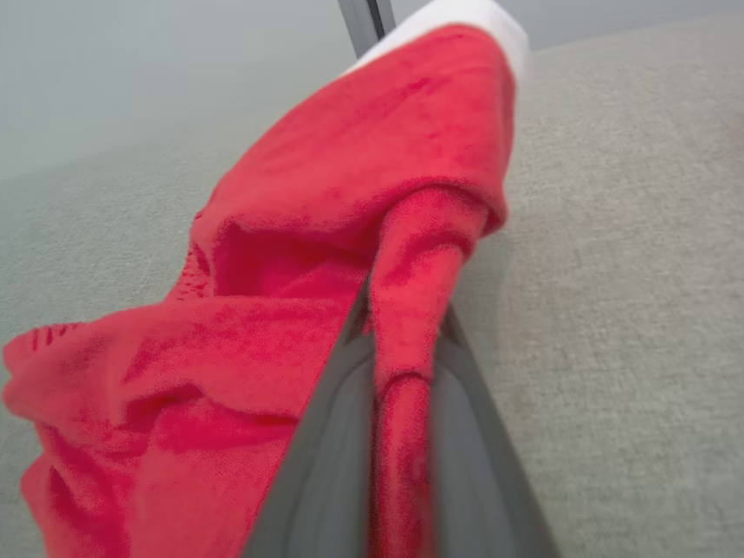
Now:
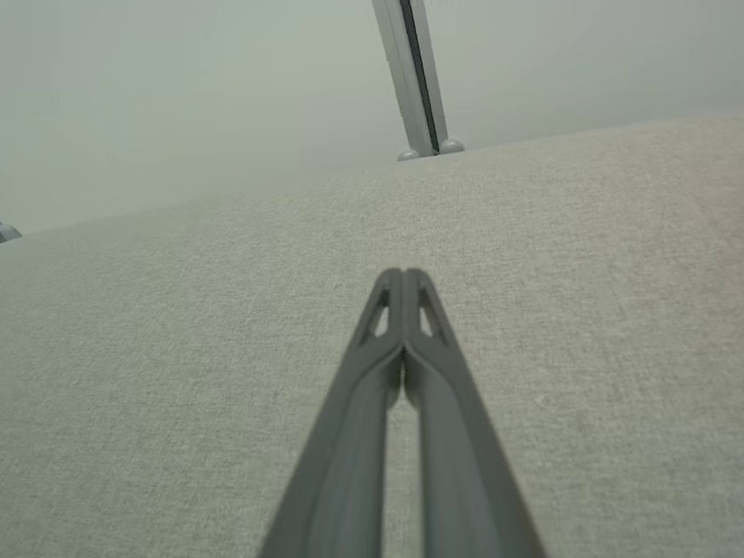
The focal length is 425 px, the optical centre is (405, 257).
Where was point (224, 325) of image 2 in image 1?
[115, 294]
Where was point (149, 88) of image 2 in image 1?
[61, 24]
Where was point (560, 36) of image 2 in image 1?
out of view
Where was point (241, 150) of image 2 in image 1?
[176, 91]
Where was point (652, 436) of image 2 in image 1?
[607, 414]
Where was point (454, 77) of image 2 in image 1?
out of view
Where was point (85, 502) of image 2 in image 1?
out of view
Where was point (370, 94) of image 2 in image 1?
[313, 18]
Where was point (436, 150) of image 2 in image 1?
hidden
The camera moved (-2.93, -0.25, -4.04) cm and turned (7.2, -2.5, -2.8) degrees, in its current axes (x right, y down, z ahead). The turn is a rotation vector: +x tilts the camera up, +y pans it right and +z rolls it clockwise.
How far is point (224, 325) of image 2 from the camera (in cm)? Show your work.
Same point in image 1: (115, 294)
Lens distortion: small
Without the rotation = (115, 294) rotated by (-7.2, 2.5, 2.8) degrees = (134, 333)
Disparity in x = 134 - 224 = -90 px
Pixels from centre = 134 - 405 = -271 px
Depth = (focal length * move right - pixels from centre * move ahead) / disparity = (425 * (-2.93) - (-271) * (-4.04)) / (-90) = (-1245.25 - 1094.84) / (-90) = -2340.09 / (-90) = 26.0 cm
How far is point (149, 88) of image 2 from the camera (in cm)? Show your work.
Same point in image 1: (61, 24)
Lens distortion: too large to triangulate
Depth by eye ≈ 68.1 cm
